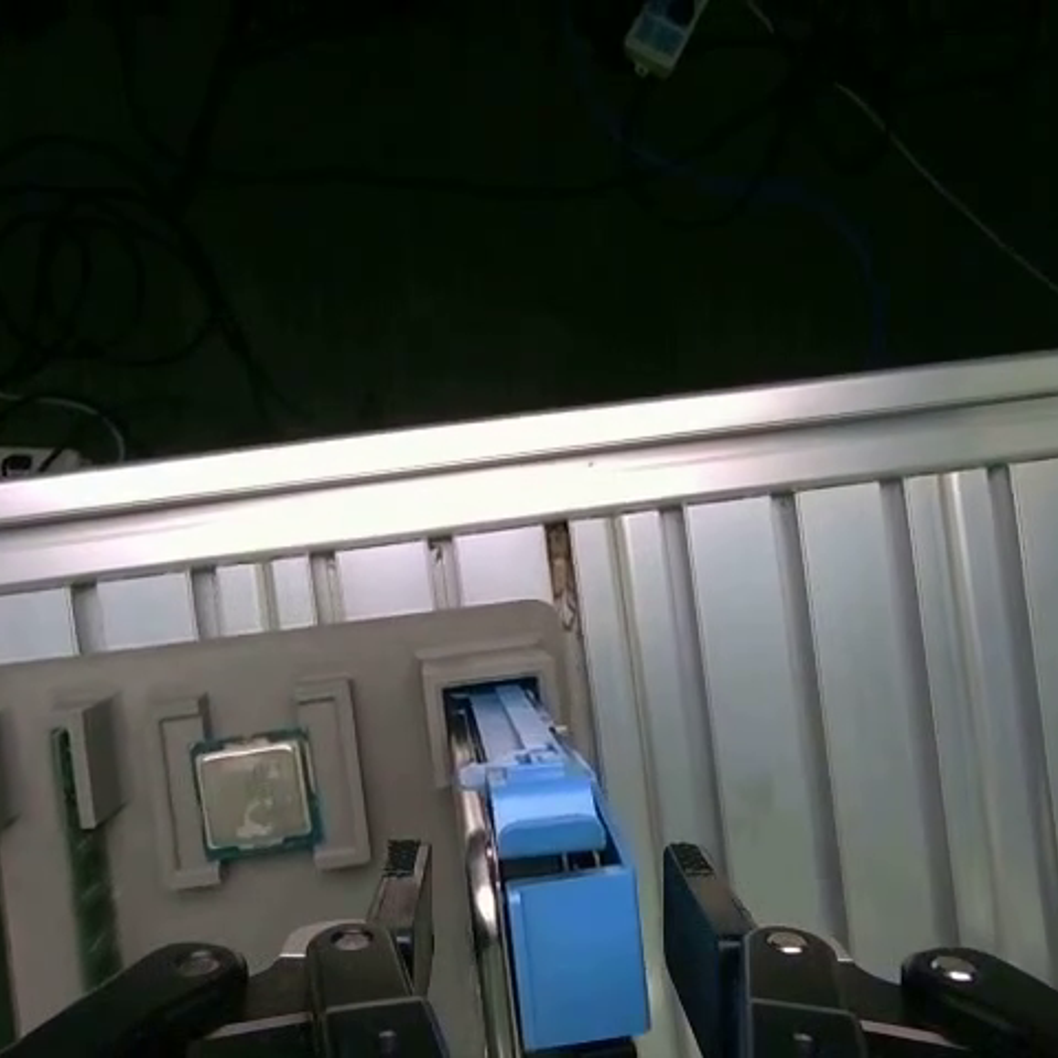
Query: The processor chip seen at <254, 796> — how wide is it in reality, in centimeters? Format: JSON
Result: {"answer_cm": 3.7}
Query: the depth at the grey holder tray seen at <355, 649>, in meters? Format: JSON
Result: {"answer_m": 0.286}
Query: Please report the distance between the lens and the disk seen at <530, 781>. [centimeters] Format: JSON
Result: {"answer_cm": 15.8}
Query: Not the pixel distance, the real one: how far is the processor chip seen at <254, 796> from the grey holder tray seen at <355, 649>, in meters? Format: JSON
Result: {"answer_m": 0.055}
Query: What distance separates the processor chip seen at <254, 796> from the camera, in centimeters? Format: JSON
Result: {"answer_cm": 27.1}
